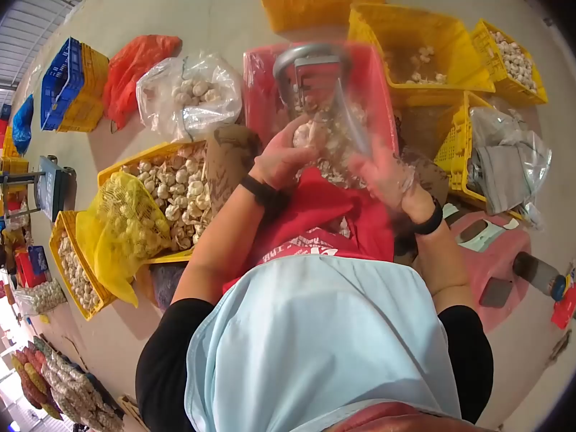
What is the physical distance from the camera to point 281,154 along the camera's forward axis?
1.106ft

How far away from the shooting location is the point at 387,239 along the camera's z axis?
460 millimetres

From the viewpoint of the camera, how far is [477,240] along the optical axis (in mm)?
488

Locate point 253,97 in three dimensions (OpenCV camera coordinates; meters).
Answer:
(-0.093, -0.326, 0.539)

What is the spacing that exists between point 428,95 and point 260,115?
60.8 cm

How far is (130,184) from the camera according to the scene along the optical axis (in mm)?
549

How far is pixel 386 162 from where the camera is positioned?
0.290m

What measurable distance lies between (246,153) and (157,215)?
15.92 inches

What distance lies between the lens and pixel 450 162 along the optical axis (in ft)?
2.058

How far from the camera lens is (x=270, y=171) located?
0.347 m

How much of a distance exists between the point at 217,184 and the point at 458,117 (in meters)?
0.800

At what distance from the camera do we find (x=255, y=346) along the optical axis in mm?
146

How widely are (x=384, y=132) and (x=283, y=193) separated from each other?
354 millimetres

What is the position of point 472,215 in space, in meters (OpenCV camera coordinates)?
(0.665, 0.001, 0.591)

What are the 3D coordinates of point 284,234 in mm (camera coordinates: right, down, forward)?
(-7, 34, 414)

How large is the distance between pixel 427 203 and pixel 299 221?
0.232m

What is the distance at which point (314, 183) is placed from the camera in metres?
0.487
